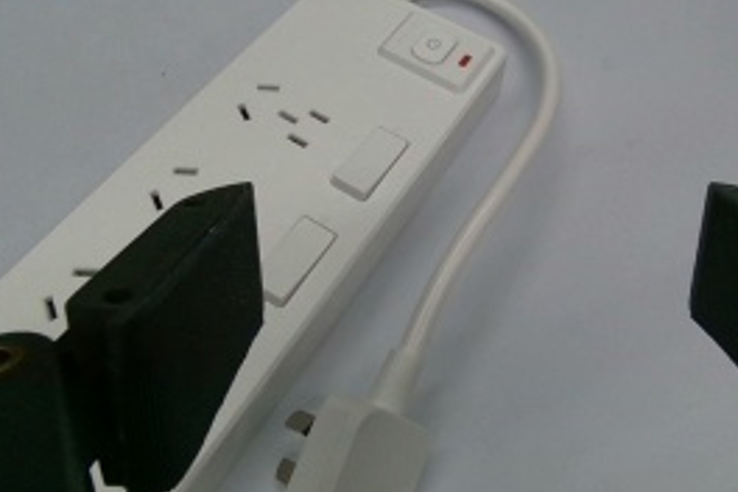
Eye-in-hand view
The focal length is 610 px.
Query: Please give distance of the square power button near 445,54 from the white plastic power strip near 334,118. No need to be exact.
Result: 51 millimetres
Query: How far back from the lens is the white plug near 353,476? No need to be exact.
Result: 153 millimetres
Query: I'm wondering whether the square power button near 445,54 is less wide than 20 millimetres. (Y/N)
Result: N
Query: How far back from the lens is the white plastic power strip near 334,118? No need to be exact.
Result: 218 millimetres
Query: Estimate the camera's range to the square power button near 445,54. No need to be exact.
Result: 234 millimetres
